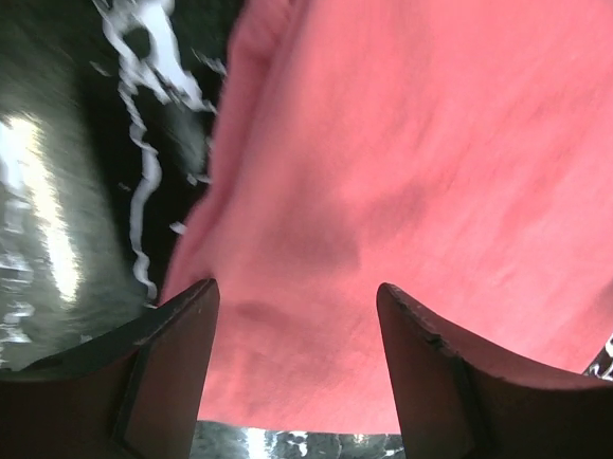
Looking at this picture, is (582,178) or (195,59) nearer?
(195,59)

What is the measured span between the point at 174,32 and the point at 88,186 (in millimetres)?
60

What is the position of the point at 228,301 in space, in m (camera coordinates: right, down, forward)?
(-0.027, 0.025, 0.141)

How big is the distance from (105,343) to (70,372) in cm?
2.2

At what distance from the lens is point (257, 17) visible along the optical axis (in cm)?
13.3

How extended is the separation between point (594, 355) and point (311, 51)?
251 mm

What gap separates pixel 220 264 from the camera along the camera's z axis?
0.455 feet

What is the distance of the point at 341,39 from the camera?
0.399 ft

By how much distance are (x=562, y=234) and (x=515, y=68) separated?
0.086 m

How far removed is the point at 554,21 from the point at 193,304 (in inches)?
6.06

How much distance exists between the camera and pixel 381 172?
0.464ft

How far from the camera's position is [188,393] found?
0.116 metres

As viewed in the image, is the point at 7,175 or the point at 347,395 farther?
the point at 347,395

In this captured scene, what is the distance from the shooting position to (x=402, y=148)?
0.464ft

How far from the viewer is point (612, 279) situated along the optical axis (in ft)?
0.721

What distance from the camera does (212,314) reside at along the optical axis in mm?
142

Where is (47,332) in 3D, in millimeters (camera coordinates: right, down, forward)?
(-100, 40, 156)

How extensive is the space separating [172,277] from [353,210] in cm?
7.5

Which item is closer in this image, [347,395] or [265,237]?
[265,237]

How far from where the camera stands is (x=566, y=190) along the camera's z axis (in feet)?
0.585

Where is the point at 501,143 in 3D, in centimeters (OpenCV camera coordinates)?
(7.4, -3.3, 15.6)
